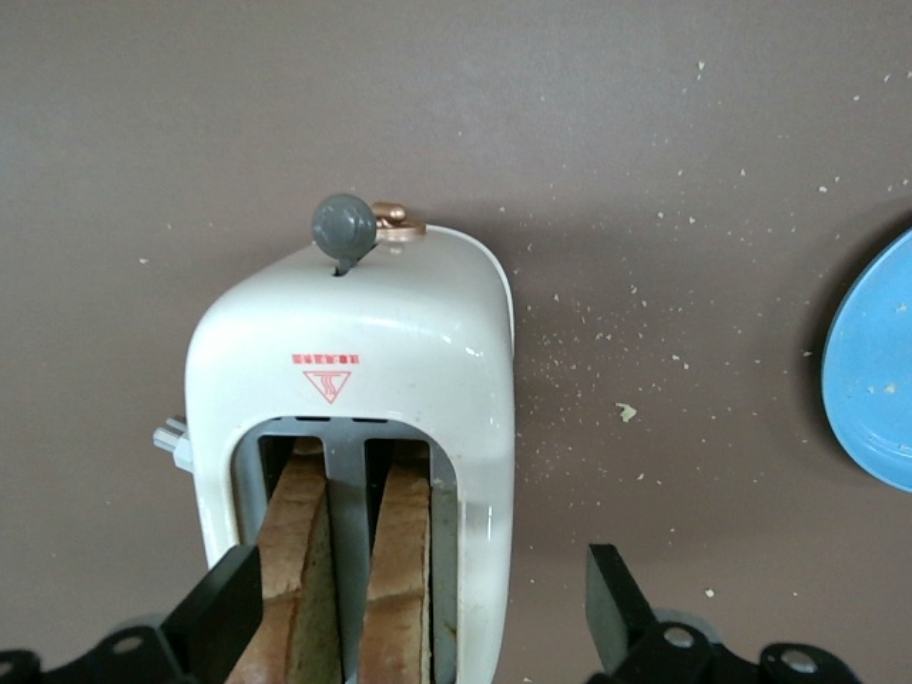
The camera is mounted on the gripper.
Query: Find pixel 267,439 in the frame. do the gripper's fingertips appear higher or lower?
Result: lower
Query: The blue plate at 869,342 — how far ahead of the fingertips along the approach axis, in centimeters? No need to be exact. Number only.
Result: 18
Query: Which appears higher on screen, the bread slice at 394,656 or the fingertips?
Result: the fingertips
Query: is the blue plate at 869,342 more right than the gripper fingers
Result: yes
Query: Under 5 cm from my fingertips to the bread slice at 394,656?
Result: yes
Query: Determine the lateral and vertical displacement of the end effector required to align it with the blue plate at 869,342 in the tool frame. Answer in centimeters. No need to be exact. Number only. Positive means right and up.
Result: 27, 5
